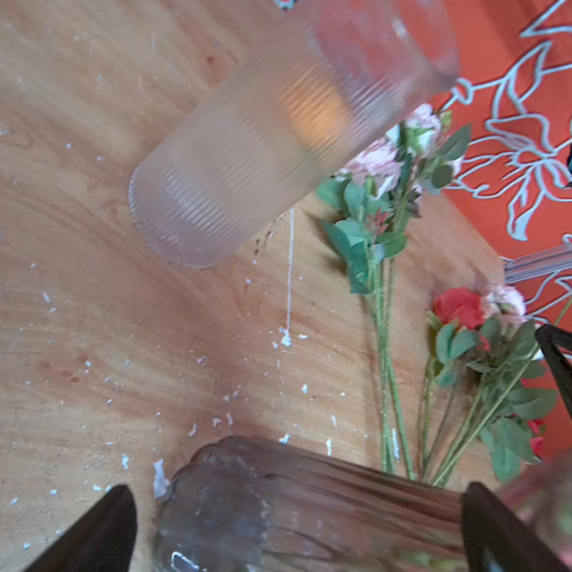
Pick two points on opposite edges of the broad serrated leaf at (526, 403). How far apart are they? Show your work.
Actual size ≈ 5.9 cm
Edge pixels: (509, 403), (554, 404)
Size in the image = √((554 - 509)² + (404 - 403)²) = 45 px
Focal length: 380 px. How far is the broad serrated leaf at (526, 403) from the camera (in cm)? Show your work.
Distance from the camera = focal length · actual size / size in the image = 380 · 5.9 / 45 = 49.8 cm
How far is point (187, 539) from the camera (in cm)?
19.6
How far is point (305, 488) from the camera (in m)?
0.173
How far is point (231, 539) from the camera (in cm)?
17.8
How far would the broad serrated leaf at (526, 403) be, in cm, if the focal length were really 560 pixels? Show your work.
Distance from the camera = focal length · actual size / size in the image = 560 · 5.9 / 45 = 73.4 cm
